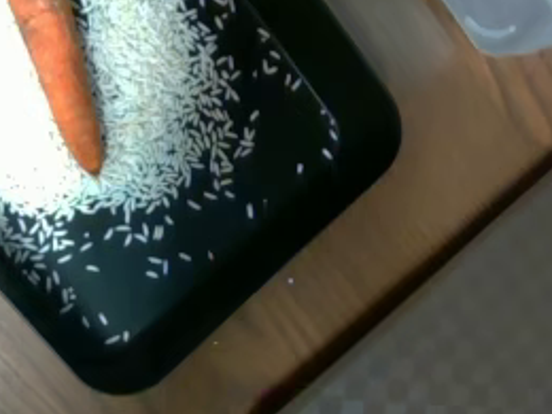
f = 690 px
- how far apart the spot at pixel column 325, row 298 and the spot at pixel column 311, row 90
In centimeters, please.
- Measured point to point, the spot at pixel column 325, row 298 and the spot at pixel column 311, row 90 are 10.5 cm apart.
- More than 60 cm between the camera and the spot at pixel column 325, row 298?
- No
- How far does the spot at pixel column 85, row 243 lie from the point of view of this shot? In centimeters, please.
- The camera's distance to the spot at pixel column 85, row 243 comes out to 30.9 cm.
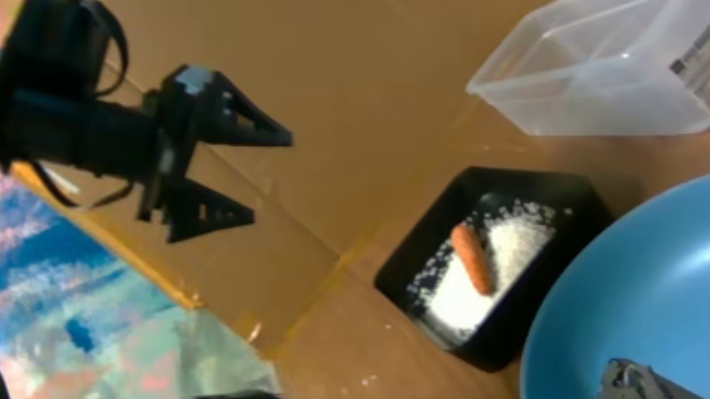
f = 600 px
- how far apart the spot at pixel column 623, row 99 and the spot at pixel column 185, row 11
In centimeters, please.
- Measured point to point, the spot at pixel column 623, row 99 and the spot at pixel column 185, row 11 are 68.2 cm apart.
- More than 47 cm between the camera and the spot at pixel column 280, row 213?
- Yes
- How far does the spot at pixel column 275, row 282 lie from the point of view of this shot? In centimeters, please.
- The camera's distance to the spot at pixel column 275, row 282 comes out to 101.3 cm.
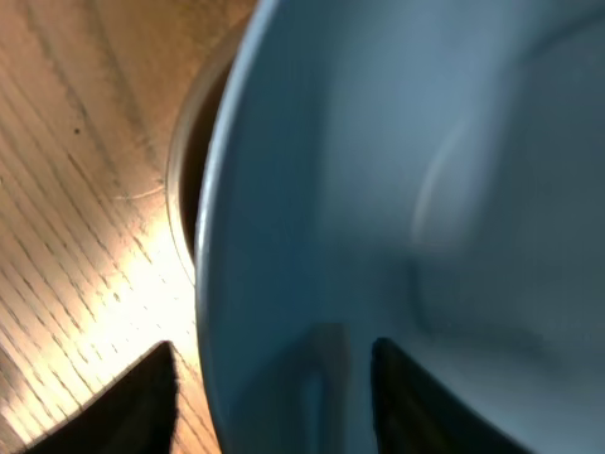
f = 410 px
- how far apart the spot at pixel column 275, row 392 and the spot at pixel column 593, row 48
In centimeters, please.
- Measured point to point, the spot at pixel column 275, row 392 and the spot at pixel column 593, row 48 are 10.4 cm apart.
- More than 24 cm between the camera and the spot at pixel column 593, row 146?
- No
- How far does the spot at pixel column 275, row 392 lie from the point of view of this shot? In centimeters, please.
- The camera's distance to the spot at pixel column 275, row 392 comes out to 8.3 cm.
